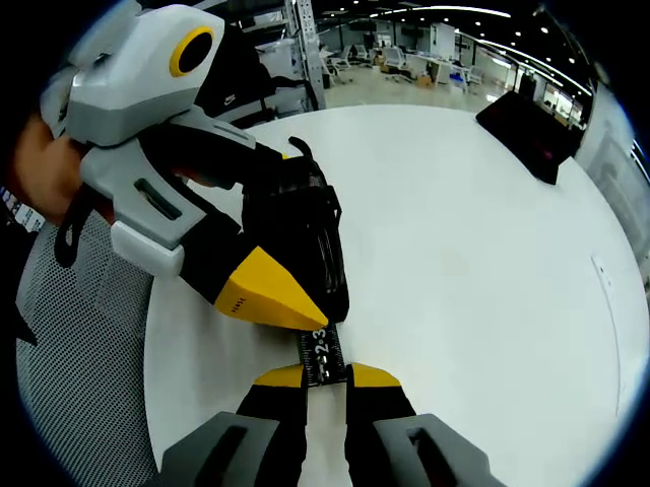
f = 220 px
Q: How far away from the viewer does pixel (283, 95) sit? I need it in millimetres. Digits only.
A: 703
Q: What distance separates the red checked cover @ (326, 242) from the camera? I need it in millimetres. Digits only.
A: Not in this picture.
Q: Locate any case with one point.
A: (301, 229)
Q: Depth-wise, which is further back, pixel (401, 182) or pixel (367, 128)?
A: pixel (367, 128)
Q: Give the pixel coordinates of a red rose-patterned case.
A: Not visible.
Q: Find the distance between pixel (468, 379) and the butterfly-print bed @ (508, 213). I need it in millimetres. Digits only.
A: Butterfly-print bed not visible.
